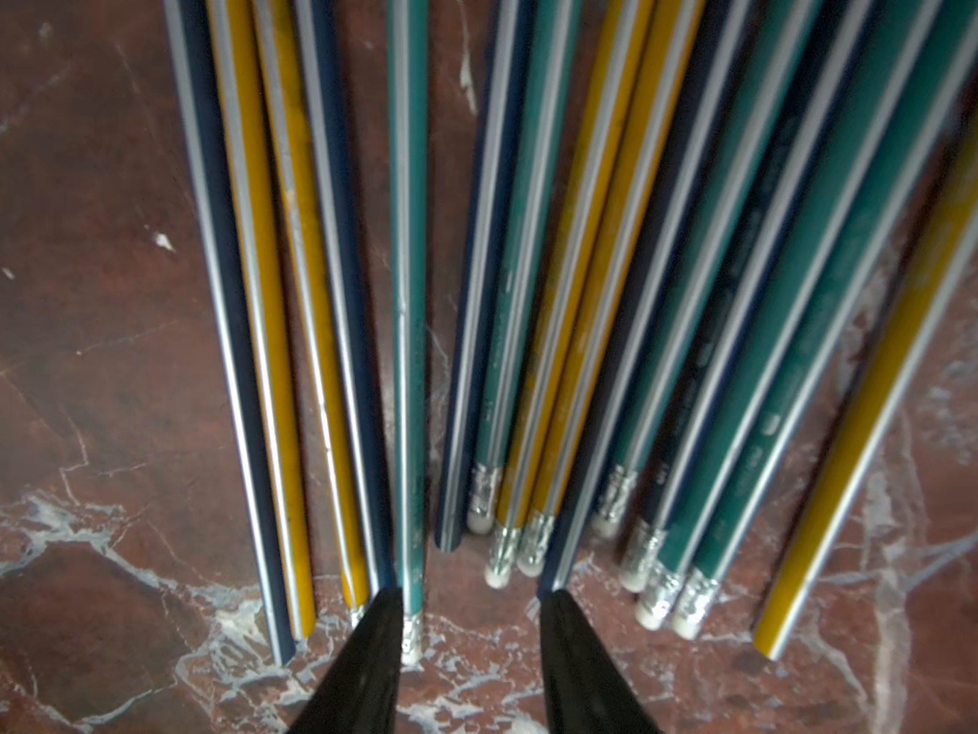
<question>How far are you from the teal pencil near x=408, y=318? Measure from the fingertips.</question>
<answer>~63 mm</answer>
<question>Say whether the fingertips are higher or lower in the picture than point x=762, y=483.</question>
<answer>lower</answer>
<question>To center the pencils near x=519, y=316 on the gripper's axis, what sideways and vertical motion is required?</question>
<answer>9 mm right, 59 mm up</answer>
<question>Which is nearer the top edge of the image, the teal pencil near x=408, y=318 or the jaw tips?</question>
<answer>the teal pencil near x=408, y=318</answer>
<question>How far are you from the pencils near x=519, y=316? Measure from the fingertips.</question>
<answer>~62 mm</answer>
